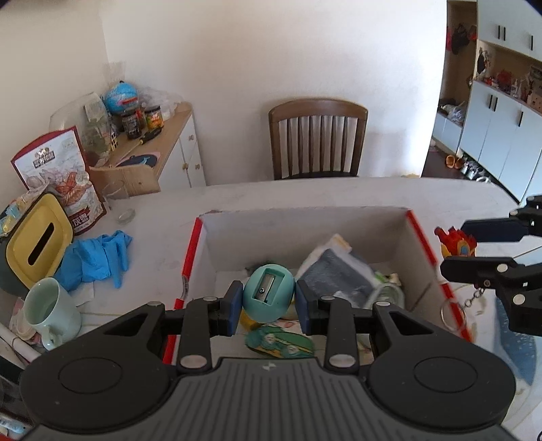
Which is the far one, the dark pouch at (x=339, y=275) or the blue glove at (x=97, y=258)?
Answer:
It would be the blue glove.
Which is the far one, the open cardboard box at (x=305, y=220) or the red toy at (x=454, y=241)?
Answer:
It would be the open cardboard box.
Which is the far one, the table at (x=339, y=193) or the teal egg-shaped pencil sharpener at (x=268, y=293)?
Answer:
It would be the table.
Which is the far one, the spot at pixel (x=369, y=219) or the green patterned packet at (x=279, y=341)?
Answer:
It would be the spot at pixel (x=369, y=219).
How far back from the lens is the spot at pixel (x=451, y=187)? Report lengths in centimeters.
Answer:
Approximately 52.4 centimeters.
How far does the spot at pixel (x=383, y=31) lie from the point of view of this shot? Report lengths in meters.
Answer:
0.804 meters.
